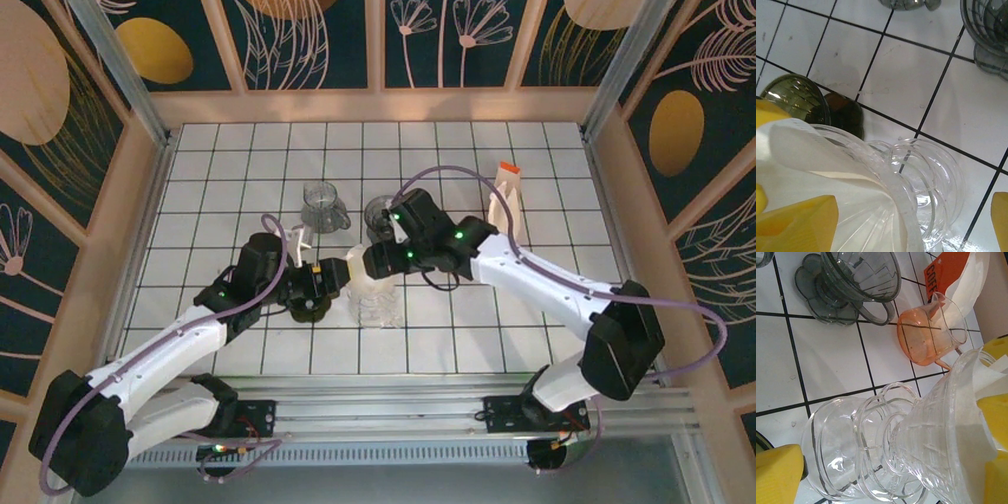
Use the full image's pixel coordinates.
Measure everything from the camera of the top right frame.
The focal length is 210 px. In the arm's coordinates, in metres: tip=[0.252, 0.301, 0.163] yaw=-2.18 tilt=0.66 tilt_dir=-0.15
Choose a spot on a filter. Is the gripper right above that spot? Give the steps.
Filter: pixel (809, 157)
Where the gripper would land: (956, 173)
Gap right in the image: about -0.037 m
Gap up in the image: about 0.022 m
Image right, in the arm's axes = (cos(yaw), sin(yaw)) = (cos(-2.18), sin(-2.18)) = (-0.572, -0.820)
Image up, in the arm's axes = (-sin(yaw), cos(yaw)) = (0.820, -0.572)
Move = gap right * image right + gap up * image up = -0.037 * (-0.572, -0.820) + 0.022 * (0.820, -0.572) = (0.039, 0.018) m
New position = tip + move = (0.252, 0.301) + (0.039, 0.018) = (0.291, 0.319) m
Length of the move = sqrt(0.039^2 + 0.018^2) = 0.043 m
Lined up (within 0.02 m)? 0.043 >= 0.02, so no
